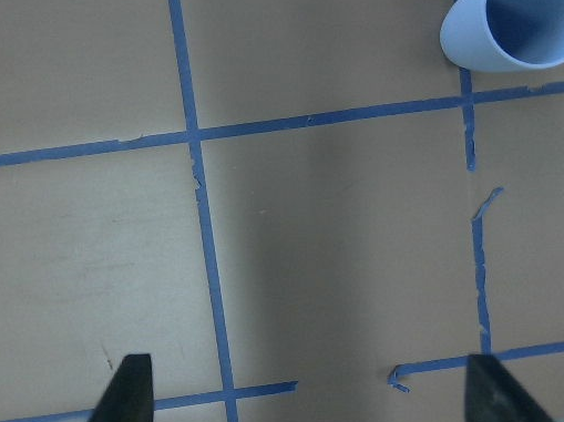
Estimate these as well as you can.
jaw alignment to the cup = right: 19.1 cm, up: 16.1 cm
end effector advance needed to reach the cup = 25.9 cm
